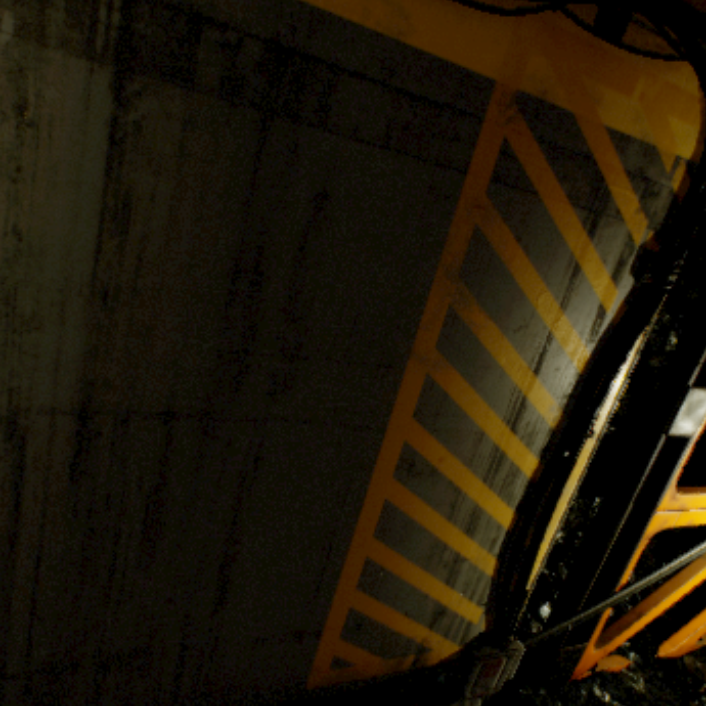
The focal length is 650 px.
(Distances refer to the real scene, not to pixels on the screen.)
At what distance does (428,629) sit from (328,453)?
87.8 inches

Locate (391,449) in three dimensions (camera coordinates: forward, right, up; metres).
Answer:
(4.35, 0.26, -0.66)

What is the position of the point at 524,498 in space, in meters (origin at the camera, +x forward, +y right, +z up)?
(5.22, 1.40, -1.20)

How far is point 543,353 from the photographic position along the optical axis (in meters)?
4.66

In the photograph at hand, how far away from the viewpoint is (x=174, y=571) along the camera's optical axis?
3926 mm

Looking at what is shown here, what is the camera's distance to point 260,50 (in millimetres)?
3090

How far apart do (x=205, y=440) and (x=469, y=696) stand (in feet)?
12.8

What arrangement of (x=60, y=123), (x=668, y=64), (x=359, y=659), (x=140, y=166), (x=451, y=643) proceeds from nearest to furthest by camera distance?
(x=60, y=123) → (x=140, y=166) → (x=668, y=64) → (x=359, y=659) → (x=451, y=643)

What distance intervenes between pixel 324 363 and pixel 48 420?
1.50 m

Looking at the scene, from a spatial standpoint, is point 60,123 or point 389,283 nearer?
point 60,123

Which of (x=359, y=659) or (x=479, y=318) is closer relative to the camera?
(x=479, y=318)

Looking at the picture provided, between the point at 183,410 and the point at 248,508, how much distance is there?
837 millimetres

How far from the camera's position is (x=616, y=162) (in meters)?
4.30

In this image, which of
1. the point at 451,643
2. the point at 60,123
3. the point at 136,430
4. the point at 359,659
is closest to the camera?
the point at 60,123

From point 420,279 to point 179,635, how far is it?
2754mm

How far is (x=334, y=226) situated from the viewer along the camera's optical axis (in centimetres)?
357

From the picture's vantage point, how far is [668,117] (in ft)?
14.3

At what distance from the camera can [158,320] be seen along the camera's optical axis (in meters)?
3.32

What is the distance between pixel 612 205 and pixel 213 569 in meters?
3.52

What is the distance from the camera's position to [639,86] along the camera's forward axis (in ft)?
13.6

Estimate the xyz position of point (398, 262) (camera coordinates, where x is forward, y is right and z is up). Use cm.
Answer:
(383, 26, 50)

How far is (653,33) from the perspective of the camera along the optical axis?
13.3ft
